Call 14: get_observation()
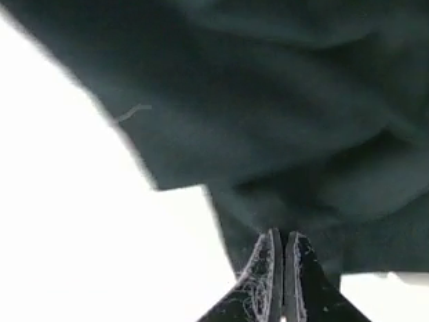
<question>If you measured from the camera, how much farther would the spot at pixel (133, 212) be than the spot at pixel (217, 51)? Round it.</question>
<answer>around 11 cm</answer>
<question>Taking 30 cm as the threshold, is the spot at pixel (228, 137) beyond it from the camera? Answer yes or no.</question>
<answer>no</answer>
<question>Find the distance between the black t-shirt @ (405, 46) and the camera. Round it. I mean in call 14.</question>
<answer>around 15 cm</answer>
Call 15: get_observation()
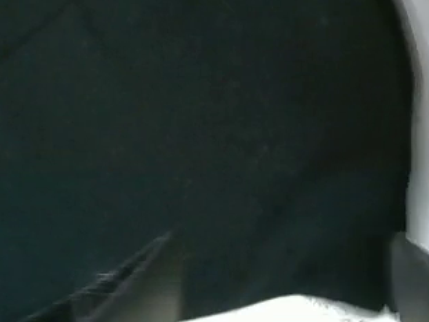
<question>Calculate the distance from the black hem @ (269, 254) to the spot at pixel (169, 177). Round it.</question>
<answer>around 5 cm</answer>
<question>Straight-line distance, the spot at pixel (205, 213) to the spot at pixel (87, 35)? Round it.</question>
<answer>around 8 cm</answer>
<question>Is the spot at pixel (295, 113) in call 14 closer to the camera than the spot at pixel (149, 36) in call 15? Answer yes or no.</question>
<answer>yes</answer>
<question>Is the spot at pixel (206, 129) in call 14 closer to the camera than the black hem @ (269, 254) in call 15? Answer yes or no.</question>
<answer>yes</answer>
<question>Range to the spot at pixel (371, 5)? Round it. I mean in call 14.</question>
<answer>around 15 cm</answer>
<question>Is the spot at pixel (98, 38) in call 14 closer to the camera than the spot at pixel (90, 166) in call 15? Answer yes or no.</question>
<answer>yes</answer>
